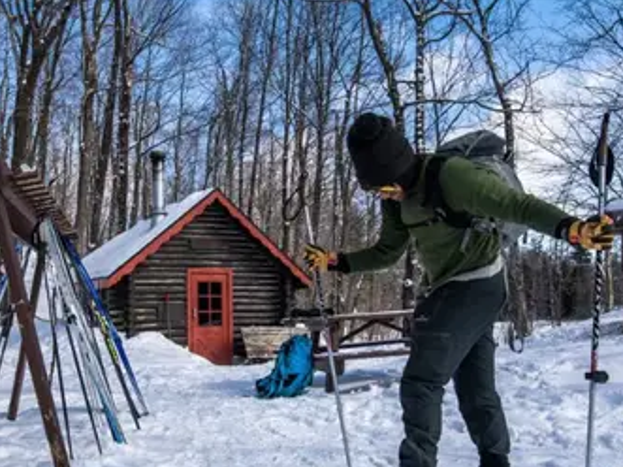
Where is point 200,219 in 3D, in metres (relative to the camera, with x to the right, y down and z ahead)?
(-2.76, -0.34, 17.24)

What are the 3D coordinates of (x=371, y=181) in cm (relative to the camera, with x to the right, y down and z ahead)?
(27, -23, 321)

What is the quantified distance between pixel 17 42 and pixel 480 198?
14.5 m

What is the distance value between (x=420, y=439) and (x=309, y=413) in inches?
135

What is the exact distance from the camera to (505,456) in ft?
11.0

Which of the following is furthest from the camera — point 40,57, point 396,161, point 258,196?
point 258,196

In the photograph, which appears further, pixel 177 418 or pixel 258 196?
pixel 258 196

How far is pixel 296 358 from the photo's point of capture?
7822mm

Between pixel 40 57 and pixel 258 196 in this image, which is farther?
pixel 258 196

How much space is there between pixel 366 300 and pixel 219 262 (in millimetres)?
25276

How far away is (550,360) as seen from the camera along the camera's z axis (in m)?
7.79

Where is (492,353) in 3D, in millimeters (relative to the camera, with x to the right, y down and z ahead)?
(891, 593, 3439)

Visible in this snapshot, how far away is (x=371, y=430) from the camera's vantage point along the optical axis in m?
5.55

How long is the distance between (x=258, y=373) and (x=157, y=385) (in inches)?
71.6

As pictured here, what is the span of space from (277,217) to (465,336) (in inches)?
1309

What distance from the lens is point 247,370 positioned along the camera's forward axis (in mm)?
11674

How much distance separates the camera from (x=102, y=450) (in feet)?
15.0

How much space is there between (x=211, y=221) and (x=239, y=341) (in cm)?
309

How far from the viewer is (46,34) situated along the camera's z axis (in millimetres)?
13900

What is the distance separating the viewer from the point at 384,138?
3159mm

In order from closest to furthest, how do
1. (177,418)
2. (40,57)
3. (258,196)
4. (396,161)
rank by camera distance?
(396,161), (177,418), (40,57), (258,196)

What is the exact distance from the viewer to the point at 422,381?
10.2 ft

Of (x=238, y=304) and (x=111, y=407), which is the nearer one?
(x=111, y=407)
